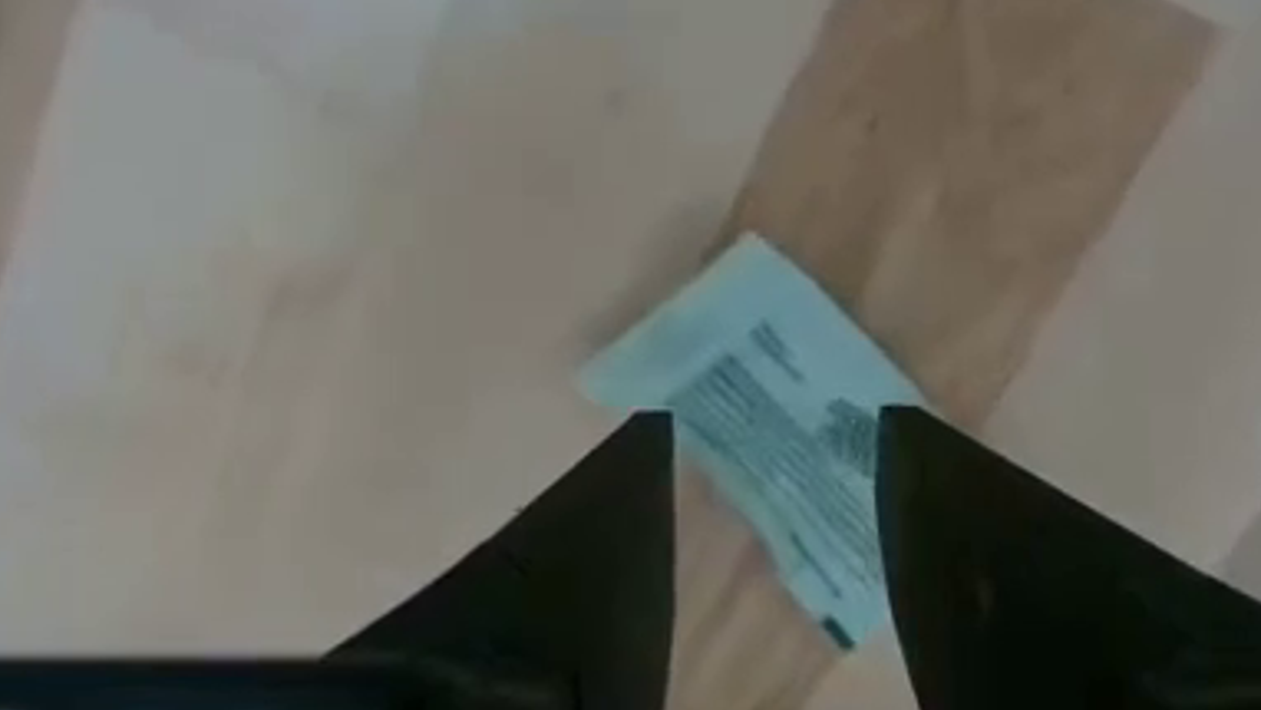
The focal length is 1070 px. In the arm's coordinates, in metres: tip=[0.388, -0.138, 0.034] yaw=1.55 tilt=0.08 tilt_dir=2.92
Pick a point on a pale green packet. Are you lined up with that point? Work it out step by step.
Pale green packet: at (750, 358)
Where the gripper would land: (757, 330)
Error right in the picture ≈ -0.001 m
Error up in the picture ≈ -0.004 m
Picture right, in the arm's axes = (cos(yaw), sin(yaw)) = (cos(1.55), sin(1.55)) = (0.021, 1.000)
Picture up, in the arm's axes = (-sin(yaw), cos(yaw)) = (-1.000, 0.021)
Move = error right × picture right + error up × picture up = -0.001 × (0.021, 1.000) + (-0.004) × (-1.000, 0.021) = (0.004, -0.001) m
New position = tip + move = (0.388, -0.138) + (0.004, -0.001) = (0.392, -0.139) m
Distance to move = √(0.004² + (-0.001)²) = 0.004 m
Lined up (within 0.02 m)? 0.004 < 0.02, so yes
